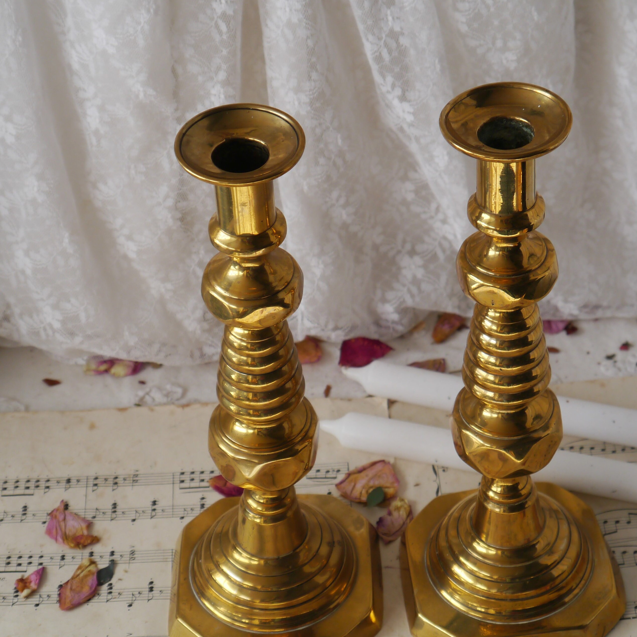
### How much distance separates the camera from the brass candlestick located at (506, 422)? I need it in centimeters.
Roughly 58.1 centimeters.

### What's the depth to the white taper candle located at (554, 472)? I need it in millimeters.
Roughly 692 millimeters.

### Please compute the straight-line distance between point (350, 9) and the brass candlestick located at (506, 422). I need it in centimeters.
Roughly 23.7 centimeters.

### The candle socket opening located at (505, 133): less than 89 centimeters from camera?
Yes.

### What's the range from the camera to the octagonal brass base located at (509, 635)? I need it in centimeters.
Roughly 62.0 centimeters.

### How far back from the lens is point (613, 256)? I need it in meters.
Roughly 0.783 meters.

